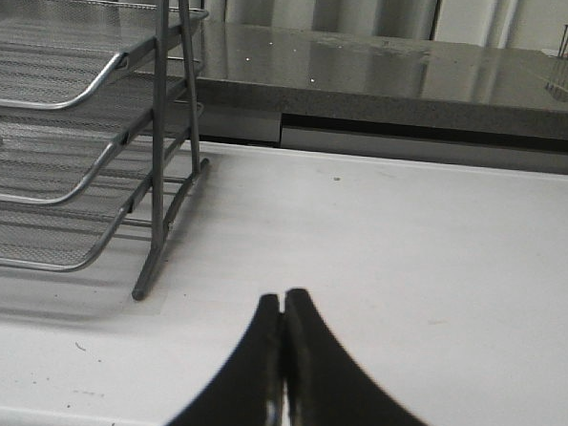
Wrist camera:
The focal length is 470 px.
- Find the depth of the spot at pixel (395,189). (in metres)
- roughly 0.604 metres
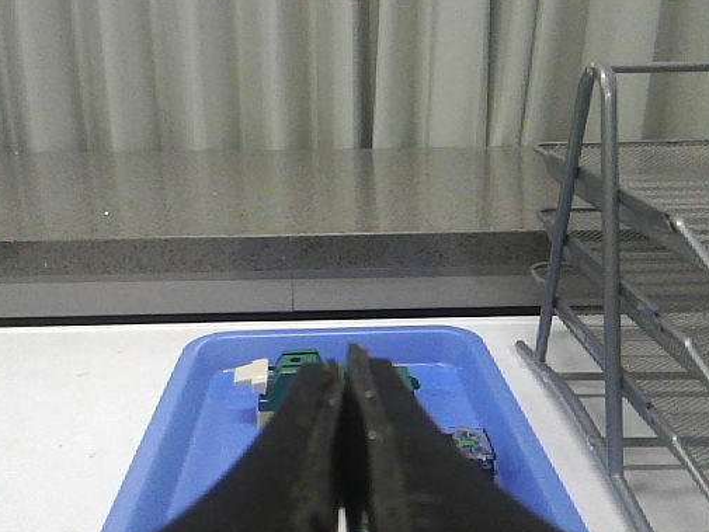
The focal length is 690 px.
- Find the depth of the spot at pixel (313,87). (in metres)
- roughly 1.272 metres
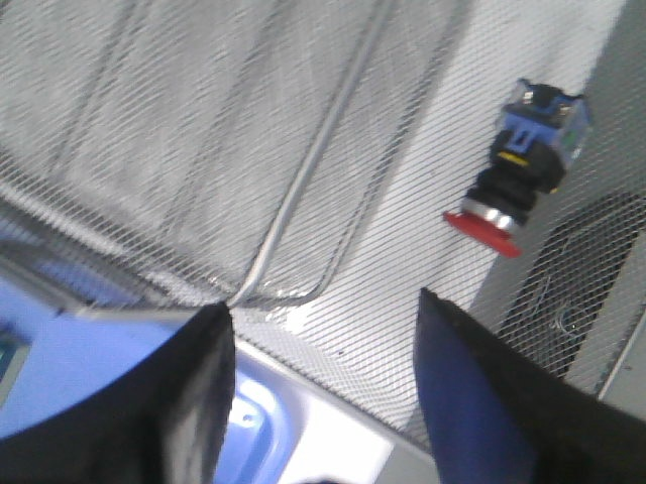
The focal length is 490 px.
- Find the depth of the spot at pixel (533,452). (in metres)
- roughly 0.064 metres
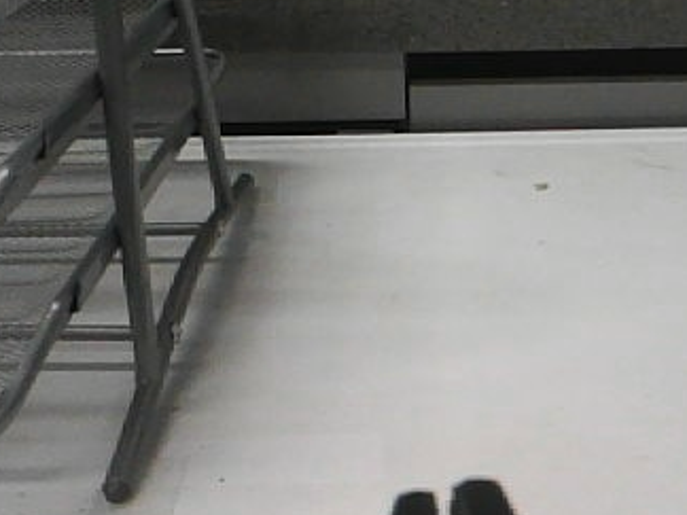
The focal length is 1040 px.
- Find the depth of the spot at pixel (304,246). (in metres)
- roughly 0.558 metres
